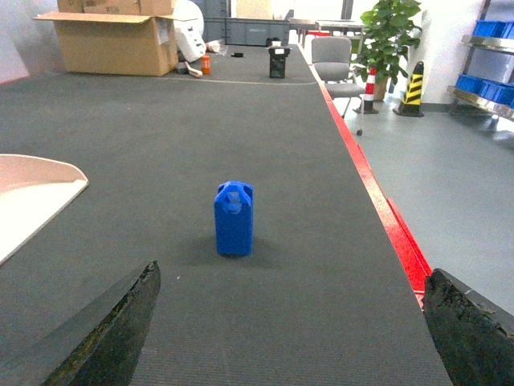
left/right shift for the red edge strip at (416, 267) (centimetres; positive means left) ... -18.7
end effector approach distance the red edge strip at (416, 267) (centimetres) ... 24.3
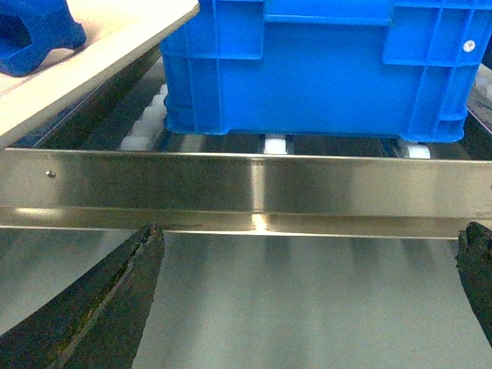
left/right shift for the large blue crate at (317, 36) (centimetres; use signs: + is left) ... -2.4
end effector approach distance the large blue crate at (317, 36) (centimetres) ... 24.6
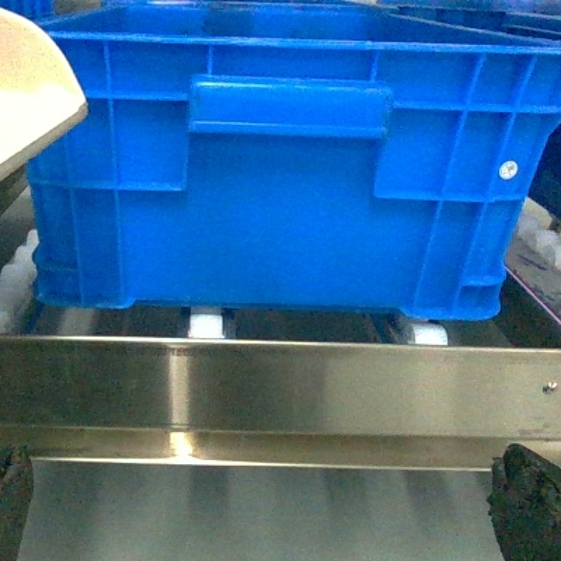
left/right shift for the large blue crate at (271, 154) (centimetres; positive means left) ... -2.5
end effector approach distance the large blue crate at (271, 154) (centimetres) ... 25.0
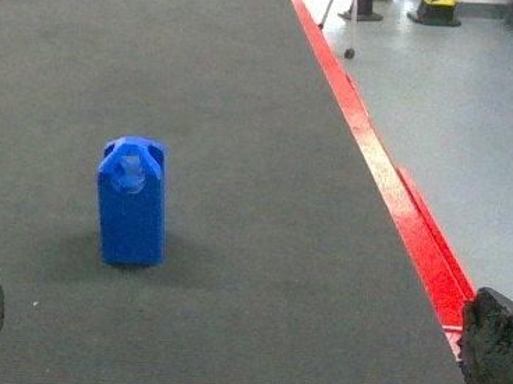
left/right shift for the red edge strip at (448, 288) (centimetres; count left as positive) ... -18.6
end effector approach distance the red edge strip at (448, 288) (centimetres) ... 24.0
